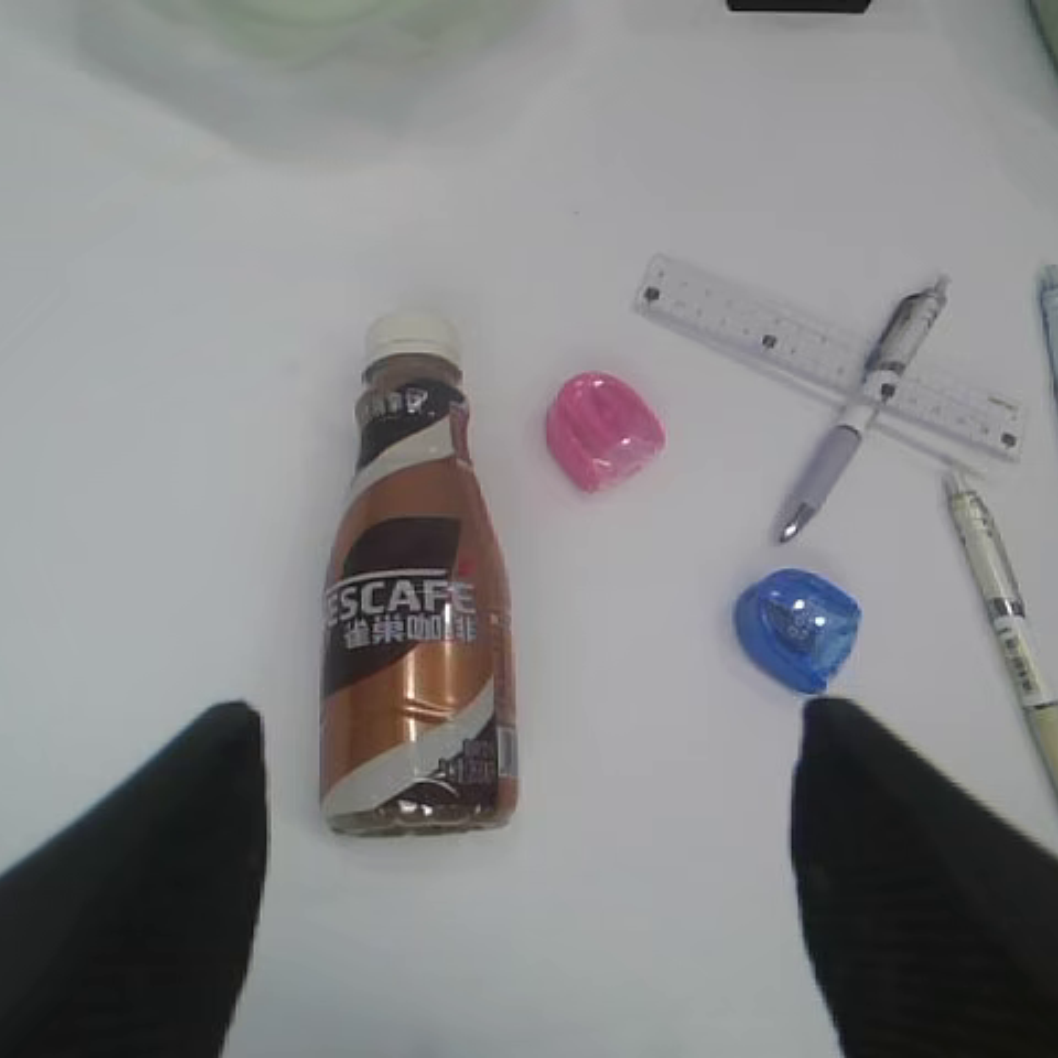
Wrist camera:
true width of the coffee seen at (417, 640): 5.3 centimetres
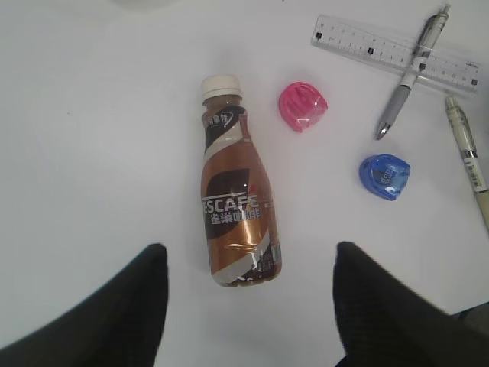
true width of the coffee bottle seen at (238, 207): 5.3 centimetres
